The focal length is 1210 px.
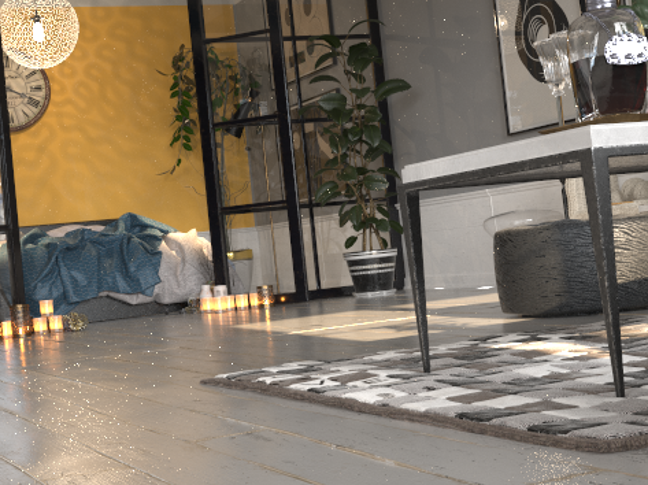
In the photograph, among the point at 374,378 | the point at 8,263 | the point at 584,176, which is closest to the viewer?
the point at 584,176

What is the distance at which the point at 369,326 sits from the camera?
16.3 ft

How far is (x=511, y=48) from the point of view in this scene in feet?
23.2

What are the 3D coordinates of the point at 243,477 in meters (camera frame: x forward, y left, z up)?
(1.85, 0.12, -0.36)

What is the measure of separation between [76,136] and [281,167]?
3.14 m

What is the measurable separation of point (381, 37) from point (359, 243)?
1.46 metres

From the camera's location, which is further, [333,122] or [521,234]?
[333,122]

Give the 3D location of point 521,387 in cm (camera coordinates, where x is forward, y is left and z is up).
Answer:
(248, -40, -29)

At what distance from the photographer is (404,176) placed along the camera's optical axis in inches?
112

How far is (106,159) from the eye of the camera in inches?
408

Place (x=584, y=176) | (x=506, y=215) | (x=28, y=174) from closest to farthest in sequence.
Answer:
(x=584, y=176), (x=506, y=215), (x=28, y=174)

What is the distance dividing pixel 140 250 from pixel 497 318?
3.96 metres

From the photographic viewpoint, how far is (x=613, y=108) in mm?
2348

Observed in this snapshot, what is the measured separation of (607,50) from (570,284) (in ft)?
7.06

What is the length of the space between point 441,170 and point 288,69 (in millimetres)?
5639

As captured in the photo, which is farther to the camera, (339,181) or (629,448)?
(339,181)

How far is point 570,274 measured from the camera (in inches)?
173

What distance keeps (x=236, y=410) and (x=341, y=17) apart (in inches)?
240

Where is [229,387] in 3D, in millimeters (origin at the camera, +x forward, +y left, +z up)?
(3117, 243, -371)

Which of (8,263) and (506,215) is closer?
(506,215)

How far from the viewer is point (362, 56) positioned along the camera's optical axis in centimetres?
788

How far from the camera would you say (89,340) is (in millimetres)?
5959

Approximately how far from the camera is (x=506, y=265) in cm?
459
